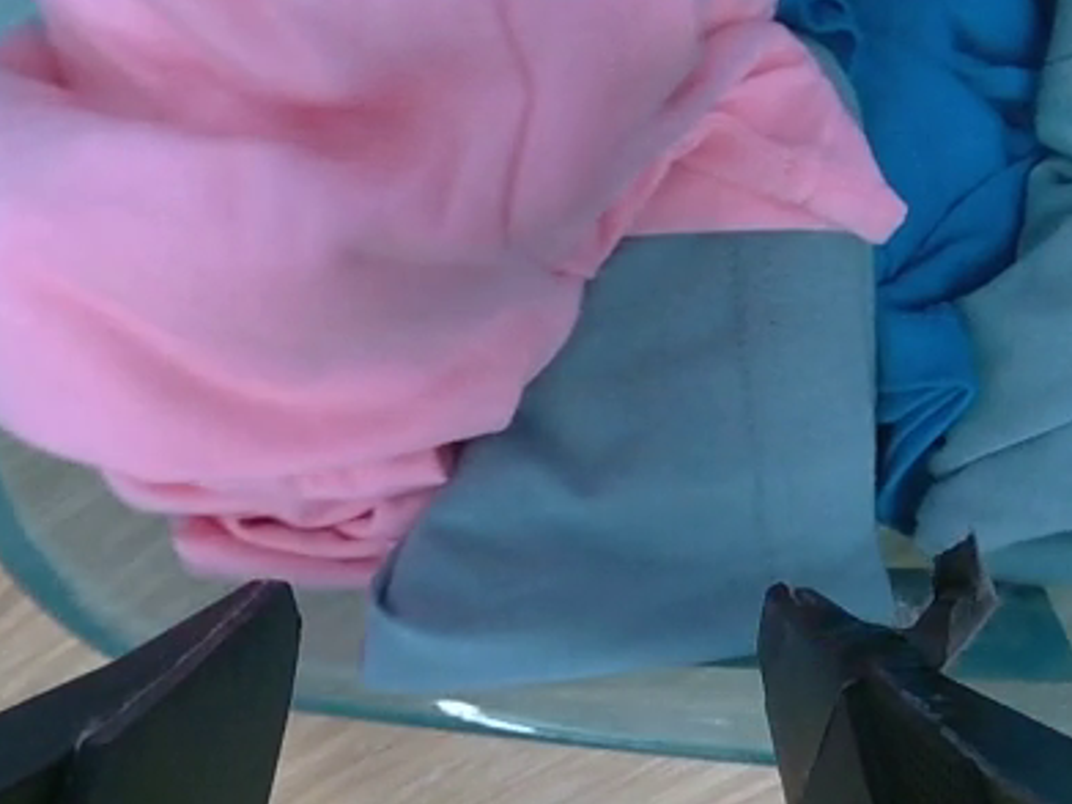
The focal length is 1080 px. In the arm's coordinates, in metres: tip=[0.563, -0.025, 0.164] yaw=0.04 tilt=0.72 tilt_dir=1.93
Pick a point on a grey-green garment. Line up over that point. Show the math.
Grey-green garment: pixel (678, 459)
Going straight down, the gripper lands at: (621, 512)
Gap right in the image ≈ 0.011 m
Gap up in the image ≈ 0.011 m
Image right, in the arm's axes = (cos(yaw), sin(yaw)) = (cos(0.04), sin(0.04)) = (0.999, 0.040)
Image up, in the arm's axes = (-sin(yaw), cos(yaw)) = (-0.040, 0.999)
Move = gap right × image right + gap up × image up = 0.011 × (0.999, 0.040) + 0.011 × (-0.040, 0.999) = (0.011, 0.011) m
Goal = tip + move = (0.563, -0.025) + (0.011, 0.011) = (0.574, -0.014) m
Length of the move = √(0.011² + 0.011²) = 0.016 m
Lined up before moving (within 0.02 m)? 0.016 < 0.02, so yes
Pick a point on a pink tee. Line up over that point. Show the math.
Pink tee: pixel (349, 157)
Going straight down, the gripper lands at: (621, 512)
Gap right in the image ≈ -0.045 m
Gap up in the image ≈ 0.066 m
Image right, in the arm's axes = (cos(yaw), sin(yaw)) = (cos(0.04), sin(0.04)) = (0.999, 0.040)
Image up, in the arm's axes = (-sin(yaw), cos(yaw)) = (-0.040, 0.999)
Move = gap right × image right + gap up × image up = -0.045 × (0.999, 0.040) + 0.066 × (-0.040, 0.999) = (-0.048, 0.064) m
Goal = tip + move = (0.563, -0.025) + (-0.048, 0.064) = (0.515, 0.039) m
Length of the move = √((-0.048)² + 0.064²) = 0.080 m
Lined up before moving (within 0.02 m)? 0.080 ≥ 0.02, so no
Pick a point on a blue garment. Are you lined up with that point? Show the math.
Blue garment: pixel (952, 102)
Going straight down, the gripper lands at: (621, 512)
Gap right in the image ≈ 0.058 m
Gap up in the image ≈ 0.078 m
Image right, in the arm's axes = (cos(yaw), sin(yaw)) = (cos(0.04), sin(0.04)) = (0.999, 0.040)
Image up, in the arm's axes = (-sin(yaw), cos(yaw)) = (-0.040, 0.999)
Move = gap right × image right + gap up × image up = 0.058 × (0.999, 0.040) + 0.078 × (-0.040, 0.999) = (0.055, 0.080) m
Goal = tip + move = (0.563, -0.025) + (0.055, 0.080) = (0.618, 0.055) m
Length of the move = √(0.055² + 0.080²) = 0.097 m
Lined up (within 0.02 m)? 0.097 ≥ 0.02, so no
